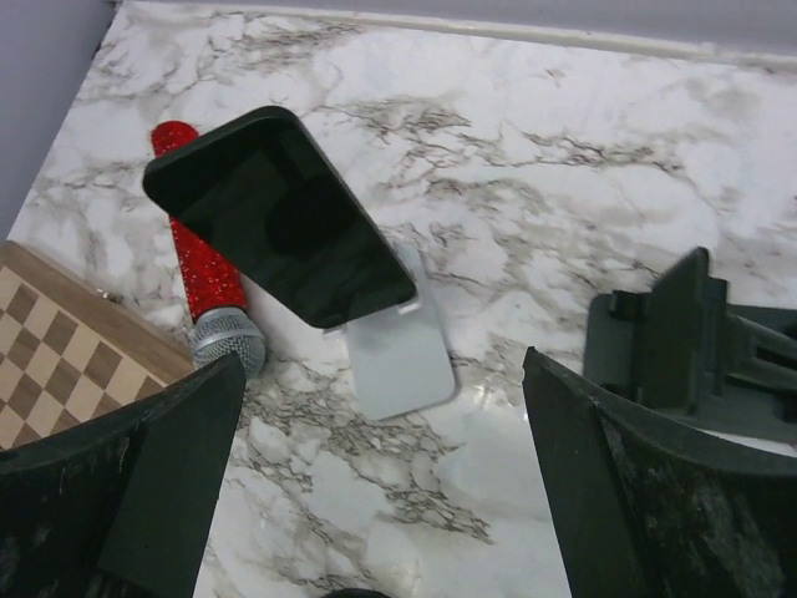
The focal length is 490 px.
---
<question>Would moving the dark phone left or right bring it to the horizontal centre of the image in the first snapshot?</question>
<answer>right</answer>
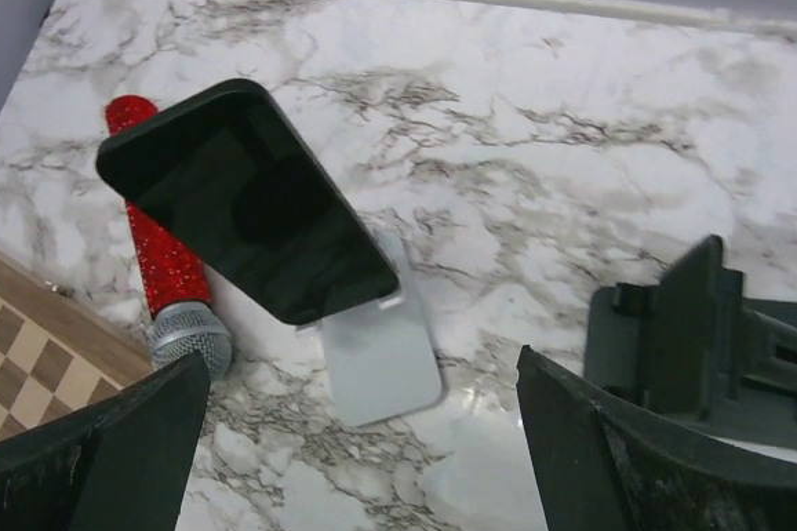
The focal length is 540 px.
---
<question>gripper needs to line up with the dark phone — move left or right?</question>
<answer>left</answer>
